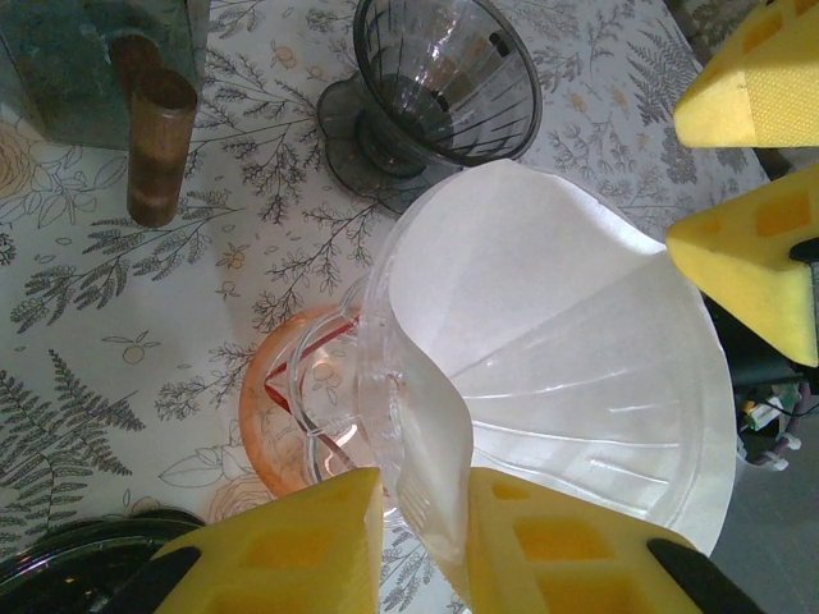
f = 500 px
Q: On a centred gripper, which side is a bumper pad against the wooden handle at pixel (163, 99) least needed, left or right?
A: right
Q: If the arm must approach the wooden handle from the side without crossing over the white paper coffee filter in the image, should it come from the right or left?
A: left
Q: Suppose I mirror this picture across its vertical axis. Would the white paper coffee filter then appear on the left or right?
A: left
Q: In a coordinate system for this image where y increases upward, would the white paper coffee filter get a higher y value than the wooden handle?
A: no
